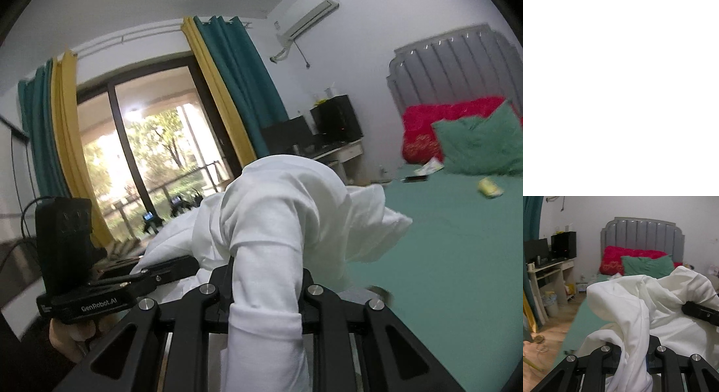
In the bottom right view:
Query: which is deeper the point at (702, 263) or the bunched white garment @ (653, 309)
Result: point at (702, 263)
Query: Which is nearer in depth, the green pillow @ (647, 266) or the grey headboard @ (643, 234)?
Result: green pillow
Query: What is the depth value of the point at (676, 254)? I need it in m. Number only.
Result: 1.854
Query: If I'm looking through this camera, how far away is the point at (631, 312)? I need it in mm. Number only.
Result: 94
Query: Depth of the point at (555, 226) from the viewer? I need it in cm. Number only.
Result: 159.9
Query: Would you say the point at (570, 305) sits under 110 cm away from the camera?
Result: no
